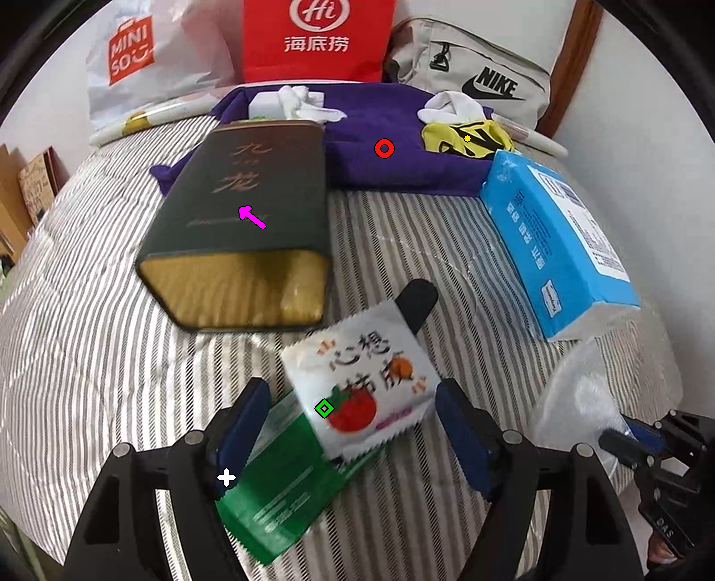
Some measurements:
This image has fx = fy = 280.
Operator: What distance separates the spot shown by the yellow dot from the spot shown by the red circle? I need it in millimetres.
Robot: 133 mm
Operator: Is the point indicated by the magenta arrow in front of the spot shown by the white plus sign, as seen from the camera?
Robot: nope
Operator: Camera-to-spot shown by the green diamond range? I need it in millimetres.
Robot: 114 mm
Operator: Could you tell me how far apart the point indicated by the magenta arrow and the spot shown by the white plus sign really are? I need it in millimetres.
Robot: 92 mm
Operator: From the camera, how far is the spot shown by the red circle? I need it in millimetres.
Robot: 181 mm
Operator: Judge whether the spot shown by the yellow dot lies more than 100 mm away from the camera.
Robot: yep
